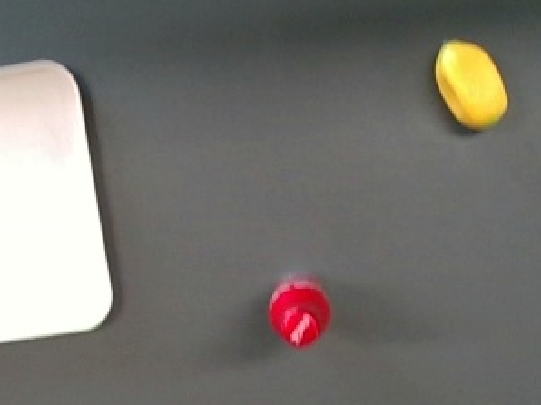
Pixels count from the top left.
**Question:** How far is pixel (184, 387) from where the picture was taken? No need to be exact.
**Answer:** About 69cm.

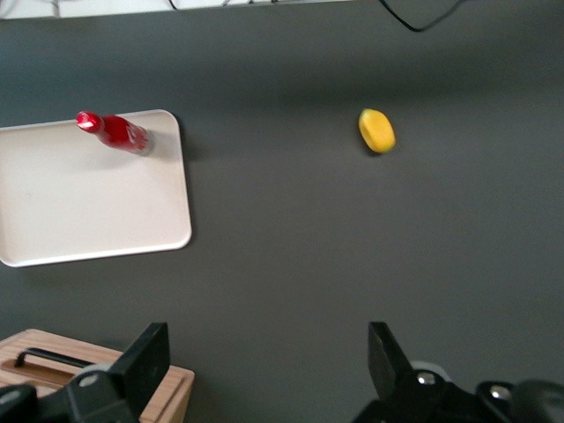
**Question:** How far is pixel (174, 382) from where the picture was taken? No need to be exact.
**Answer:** About 60cm.

